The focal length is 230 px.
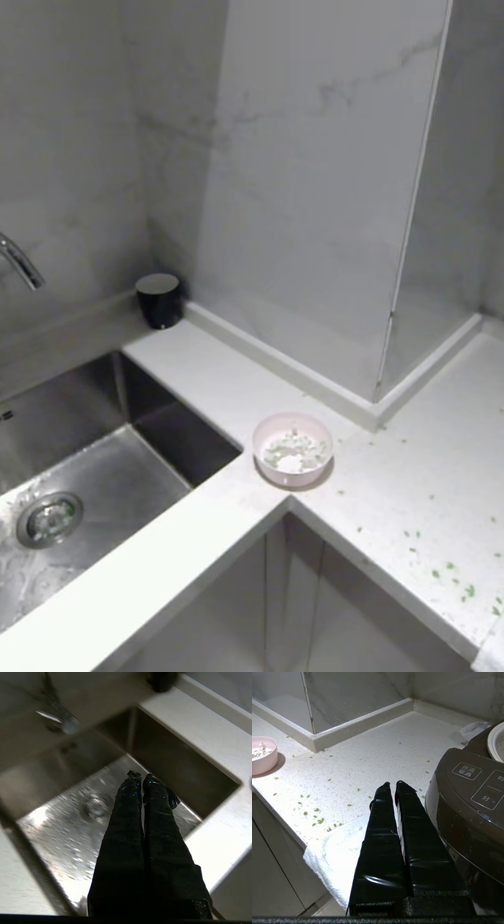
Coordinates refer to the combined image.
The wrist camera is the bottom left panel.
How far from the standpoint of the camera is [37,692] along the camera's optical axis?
22.36 inches

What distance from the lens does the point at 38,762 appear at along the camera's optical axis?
0.587 meters

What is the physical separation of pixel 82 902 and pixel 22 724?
487 millimetres

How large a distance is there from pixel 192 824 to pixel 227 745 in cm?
26.0

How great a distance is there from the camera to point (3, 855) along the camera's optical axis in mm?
417

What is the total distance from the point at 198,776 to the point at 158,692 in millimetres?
296

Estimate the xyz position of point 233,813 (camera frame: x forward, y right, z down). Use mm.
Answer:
(506, 236, 33)

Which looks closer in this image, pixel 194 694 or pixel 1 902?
pixel 1 902

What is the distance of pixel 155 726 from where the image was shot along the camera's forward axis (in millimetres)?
684

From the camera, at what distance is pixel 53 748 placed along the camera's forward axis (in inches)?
23.31

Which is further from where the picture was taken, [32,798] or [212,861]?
[32,798]

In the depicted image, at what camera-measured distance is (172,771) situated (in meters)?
0.735

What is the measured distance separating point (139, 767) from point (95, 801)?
0.212 meters

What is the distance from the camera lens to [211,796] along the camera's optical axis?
66.5 cm

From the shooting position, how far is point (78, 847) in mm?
661

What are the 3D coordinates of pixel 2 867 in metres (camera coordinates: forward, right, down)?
(0.406, -0.225, 0.126)

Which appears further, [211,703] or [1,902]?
[211,703]

